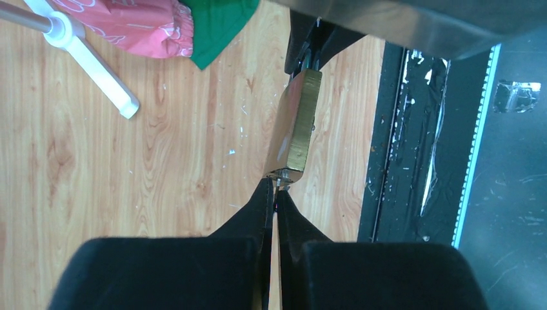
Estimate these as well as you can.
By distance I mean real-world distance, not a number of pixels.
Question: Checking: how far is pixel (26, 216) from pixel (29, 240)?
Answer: 50 millimeters

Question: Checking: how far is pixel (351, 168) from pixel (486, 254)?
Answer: 251 millimeters

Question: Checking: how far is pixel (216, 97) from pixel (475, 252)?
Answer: 488 millimeters

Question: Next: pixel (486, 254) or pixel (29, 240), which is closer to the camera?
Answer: pixel (486, 254)

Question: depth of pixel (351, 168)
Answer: 450 millimeters

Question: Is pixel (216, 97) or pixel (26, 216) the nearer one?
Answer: pixel (216, 97)

